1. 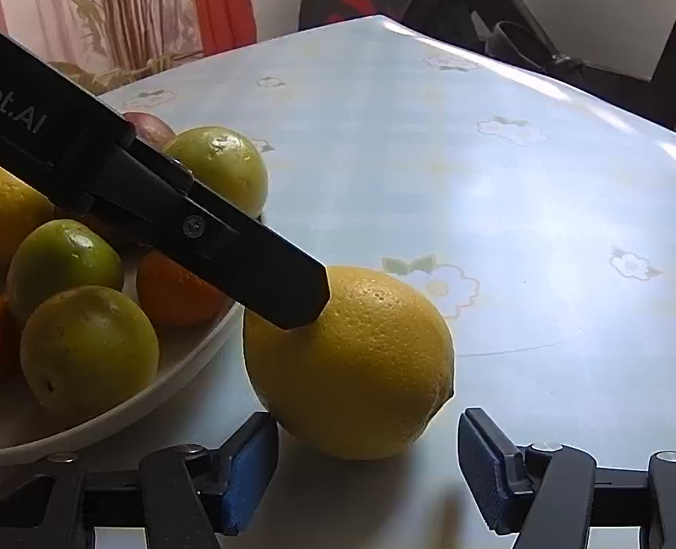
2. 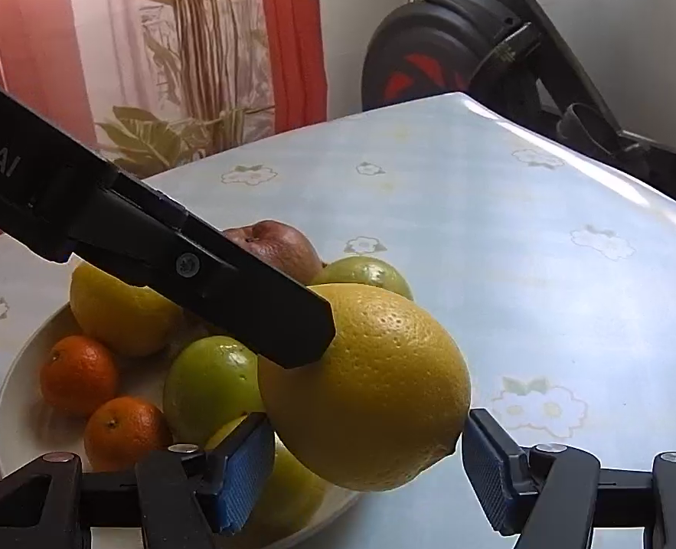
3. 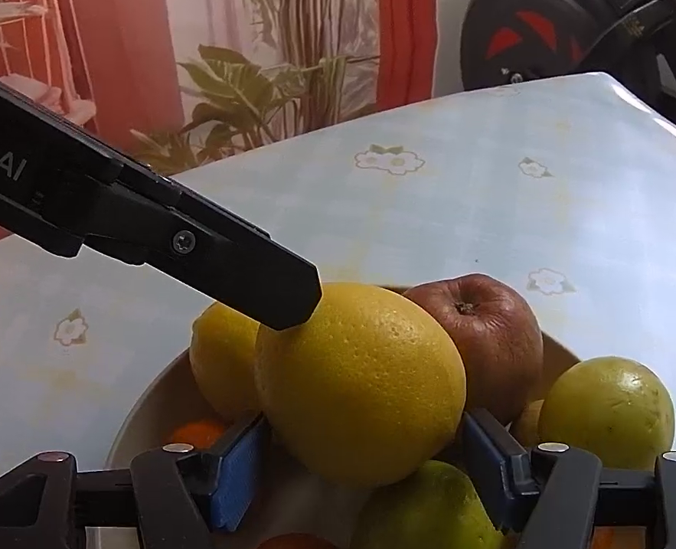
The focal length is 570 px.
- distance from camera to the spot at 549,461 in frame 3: 93 mm
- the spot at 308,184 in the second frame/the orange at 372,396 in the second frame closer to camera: The orange at 372,396 in the second frame
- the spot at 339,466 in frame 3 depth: 127 mm
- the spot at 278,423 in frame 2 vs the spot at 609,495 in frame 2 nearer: The spot at 609,495 in frame 2
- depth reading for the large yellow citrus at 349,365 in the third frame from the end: 126 mm
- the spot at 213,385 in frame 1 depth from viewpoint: 202 mm
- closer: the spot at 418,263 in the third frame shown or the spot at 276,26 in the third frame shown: The spot at 418,263 in the third frame shown
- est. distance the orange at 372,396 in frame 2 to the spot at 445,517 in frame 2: 118 mm
